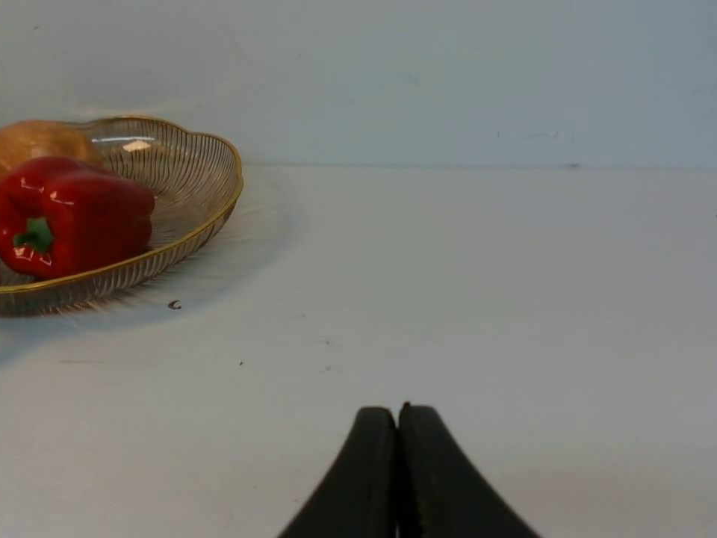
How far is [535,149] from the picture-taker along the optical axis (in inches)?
21.44

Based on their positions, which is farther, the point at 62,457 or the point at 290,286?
the point at 290,286

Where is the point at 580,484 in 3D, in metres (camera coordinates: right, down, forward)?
(0.094, 0.091, 0.284)

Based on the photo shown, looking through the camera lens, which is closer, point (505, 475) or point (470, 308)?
point (505, 475)

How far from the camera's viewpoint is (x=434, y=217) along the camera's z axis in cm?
48.9

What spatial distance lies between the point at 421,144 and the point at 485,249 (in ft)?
0.459

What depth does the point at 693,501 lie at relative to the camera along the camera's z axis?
274 millimetres

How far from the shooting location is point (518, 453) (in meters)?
0.300

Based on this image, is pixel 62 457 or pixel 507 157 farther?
pixel 507 157

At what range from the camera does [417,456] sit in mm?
94

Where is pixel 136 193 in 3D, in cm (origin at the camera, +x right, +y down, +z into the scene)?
(-13.7, -4.6, 42.3)

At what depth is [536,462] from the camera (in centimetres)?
29.5

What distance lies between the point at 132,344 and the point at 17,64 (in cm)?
29.6

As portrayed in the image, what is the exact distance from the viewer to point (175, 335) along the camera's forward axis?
1.250 feet

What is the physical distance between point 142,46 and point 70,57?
0.195ft

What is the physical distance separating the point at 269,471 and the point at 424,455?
0.713ft

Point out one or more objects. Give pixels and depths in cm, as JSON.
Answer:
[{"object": "plate", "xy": [196, 187], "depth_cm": 50.6}]

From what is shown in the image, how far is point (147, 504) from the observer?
285 millimetres
